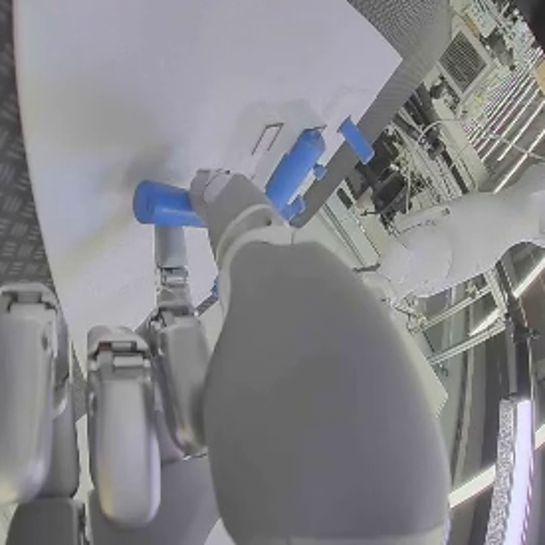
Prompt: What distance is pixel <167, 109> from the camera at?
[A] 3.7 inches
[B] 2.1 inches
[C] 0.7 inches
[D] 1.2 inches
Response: A

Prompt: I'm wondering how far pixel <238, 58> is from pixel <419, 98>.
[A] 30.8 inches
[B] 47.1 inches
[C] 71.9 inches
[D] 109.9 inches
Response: A

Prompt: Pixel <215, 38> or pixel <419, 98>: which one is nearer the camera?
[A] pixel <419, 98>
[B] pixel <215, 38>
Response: B

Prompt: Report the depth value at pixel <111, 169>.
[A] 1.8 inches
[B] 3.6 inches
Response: B

